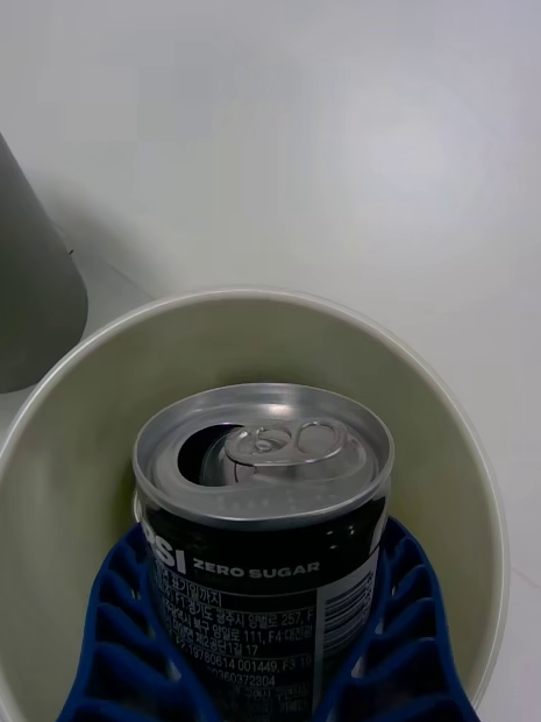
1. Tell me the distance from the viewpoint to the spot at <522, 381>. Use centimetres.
Approx. 44.0 centimetres.
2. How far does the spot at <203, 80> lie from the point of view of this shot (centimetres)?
Approx. 50.7 centimetres.
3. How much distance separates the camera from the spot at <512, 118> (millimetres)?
Approx. 521 millimetres.
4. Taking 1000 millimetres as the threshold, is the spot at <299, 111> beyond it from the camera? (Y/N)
N.
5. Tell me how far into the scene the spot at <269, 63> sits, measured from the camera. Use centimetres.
Approx. 51.9 centimetres.
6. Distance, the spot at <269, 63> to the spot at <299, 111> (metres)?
Approx. 0.073 metres.
